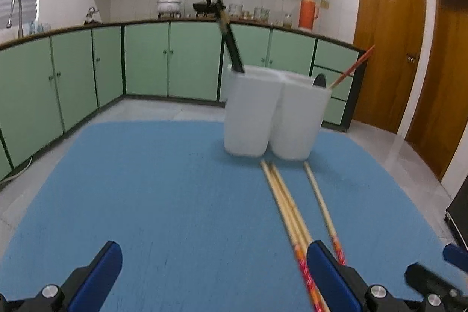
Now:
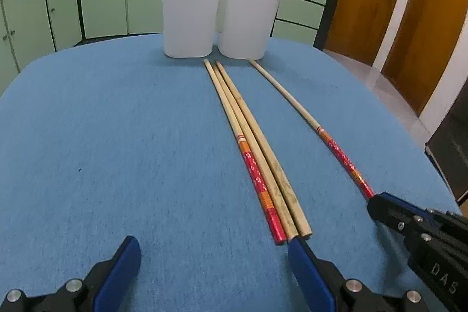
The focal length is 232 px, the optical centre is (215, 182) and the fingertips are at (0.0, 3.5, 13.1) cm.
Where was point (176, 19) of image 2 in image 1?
[241, 122]
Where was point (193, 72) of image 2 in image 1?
[252, 173]
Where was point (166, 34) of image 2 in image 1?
[230, 133]
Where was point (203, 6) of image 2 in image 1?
[263, 112]
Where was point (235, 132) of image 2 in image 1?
[292, 241]
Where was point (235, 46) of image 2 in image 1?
[287, 149]
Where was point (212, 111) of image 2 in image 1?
[270, 217]
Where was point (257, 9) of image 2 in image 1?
[307, 117]
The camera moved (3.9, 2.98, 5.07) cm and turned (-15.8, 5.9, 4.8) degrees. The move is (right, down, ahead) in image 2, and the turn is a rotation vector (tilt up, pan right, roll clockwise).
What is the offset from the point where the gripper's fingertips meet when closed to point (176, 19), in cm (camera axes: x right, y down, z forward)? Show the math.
Match in image 1: (241, 122)
Lens distortion: too large to triangulate
Depth by eye ≈ 22.4 cm
Right of the camera ≈ -4.7 cm
Down from the camera ≈ -19.3 cm
Offset = (right, down, depth) − fingertips = (-4.7, -19.3, 22.4) − (0.0, 3.5, 13.1) = (-4.7, -22.8, 9.3) cm
Would the fingertips close on that exact spot? no
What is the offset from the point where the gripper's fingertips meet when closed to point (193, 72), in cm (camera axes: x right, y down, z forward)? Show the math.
Match in image 1: (252, 173)
Lens distortion: too large to triangulate
Depth by eye ≈ 24.4 cm
Right of the camera ≈ -2.5 cm
Down from the camera ≈ -12.6 cm
Offset = (right, down, depth) − fingertips = (-2.5, -12.6, 24.4) − (0.0, 3.5, 13.1) = (-2.5, -16.1, 11.3) cm
Would the fingertips close on that exact spot? no
